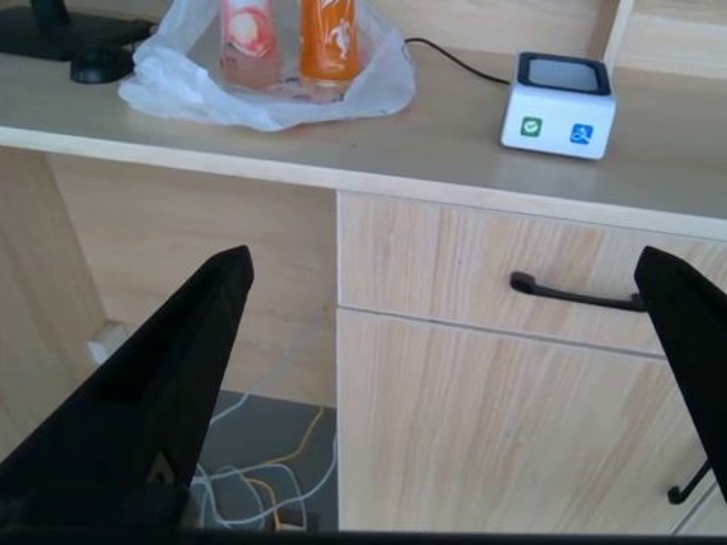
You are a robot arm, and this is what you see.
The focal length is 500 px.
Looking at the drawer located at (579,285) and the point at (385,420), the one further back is the point at (385,420).
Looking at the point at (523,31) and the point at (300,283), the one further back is the point at (300,283).
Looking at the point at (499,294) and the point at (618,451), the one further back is the point at (618,451).
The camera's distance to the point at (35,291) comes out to 114.8 centimetres.
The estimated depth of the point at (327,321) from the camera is 120.8 centimetres.
